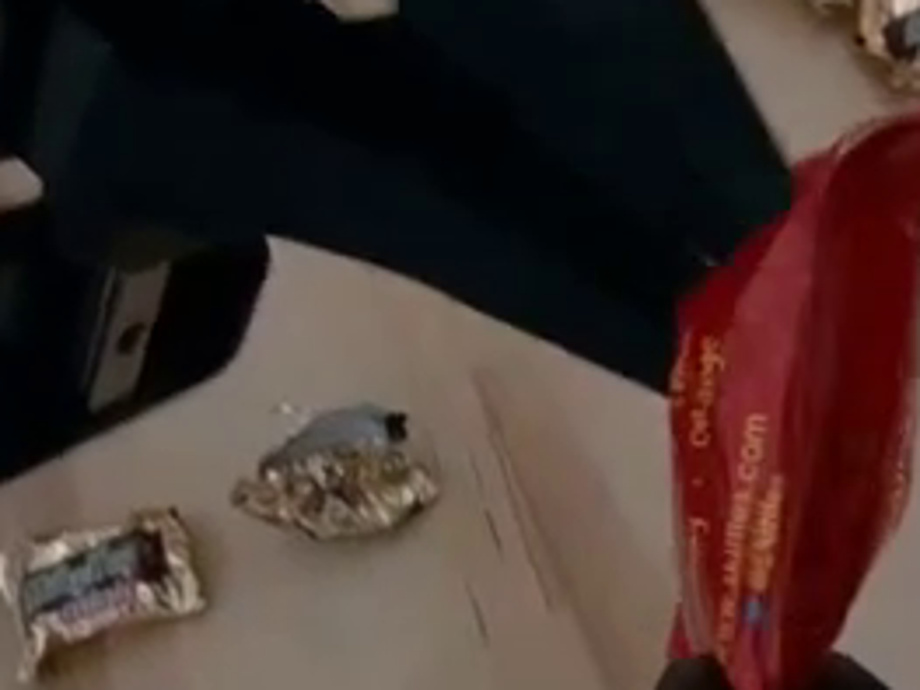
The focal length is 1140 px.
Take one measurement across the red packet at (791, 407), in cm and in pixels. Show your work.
Physical span ≈ 2.3 cm
Endpoints: (672, 370), (912, 446)
Span in pixels = √((912 − 672)² + (446 − 370)²) = 252 px
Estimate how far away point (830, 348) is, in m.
0.092
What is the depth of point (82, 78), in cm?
11.6
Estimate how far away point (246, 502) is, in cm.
27.3
